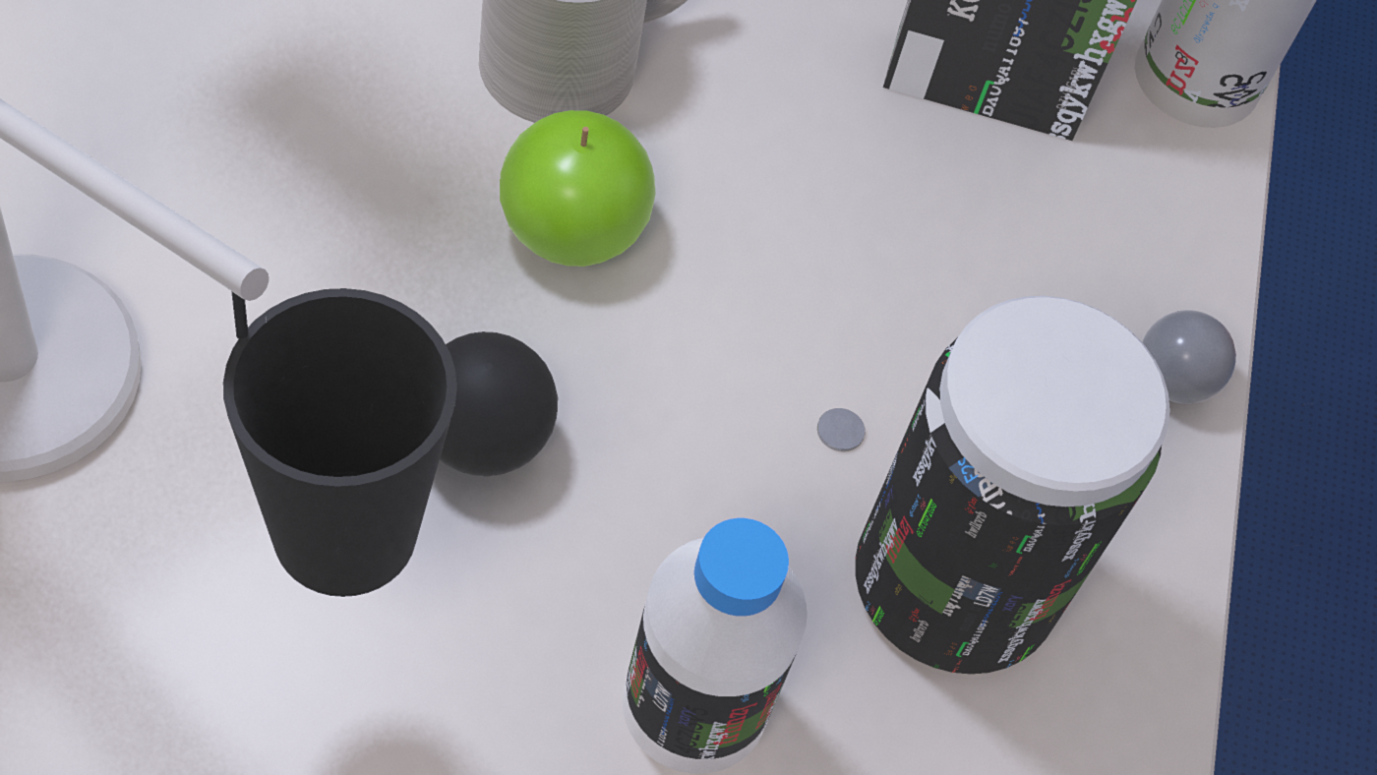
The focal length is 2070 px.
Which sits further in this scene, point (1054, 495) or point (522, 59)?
point (522, 59)

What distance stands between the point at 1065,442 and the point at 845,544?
6.39 inches

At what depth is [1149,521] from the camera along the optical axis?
0.86 meters

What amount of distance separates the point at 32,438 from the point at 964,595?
0.36 metres

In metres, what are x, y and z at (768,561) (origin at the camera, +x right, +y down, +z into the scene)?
(0.026, 0.057, 0.685)

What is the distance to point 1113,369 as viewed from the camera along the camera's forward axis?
2.328 ft

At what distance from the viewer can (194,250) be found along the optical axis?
59.0 cm

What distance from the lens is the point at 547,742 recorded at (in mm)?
775

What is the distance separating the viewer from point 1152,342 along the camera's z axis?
34.28 inches

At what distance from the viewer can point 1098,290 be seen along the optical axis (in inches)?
36.08

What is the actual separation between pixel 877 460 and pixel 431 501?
0.18 meters

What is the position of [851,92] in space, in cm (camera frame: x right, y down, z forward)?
(7.5, -13.6, 95.7)

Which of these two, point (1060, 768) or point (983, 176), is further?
point (983, 176)

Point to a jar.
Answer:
(1010, 482)

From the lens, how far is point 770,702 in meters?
0.74

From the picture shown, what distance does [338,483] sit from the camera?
59.3 centimetres

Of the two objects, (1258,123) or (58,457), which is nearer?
(58,457)

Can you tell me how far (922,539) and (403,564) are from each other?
7.42 inches
